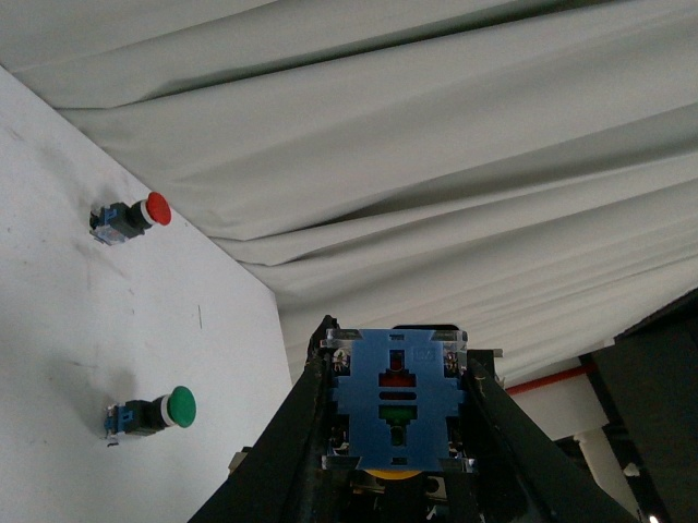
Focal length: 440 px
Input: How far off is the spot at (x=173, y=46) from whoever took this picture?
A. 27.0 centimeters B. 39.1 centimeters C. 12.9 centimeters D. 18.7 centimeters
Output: B. 39.1 centimeters
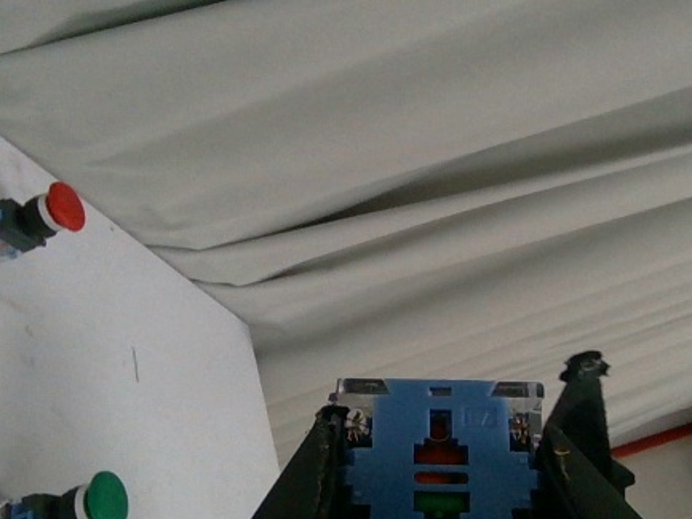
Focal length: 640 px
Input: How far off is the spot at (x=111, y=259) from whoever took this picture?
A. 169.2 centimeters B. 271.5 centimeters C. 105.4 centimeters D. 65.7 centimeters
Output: D. 65.7 centimeters
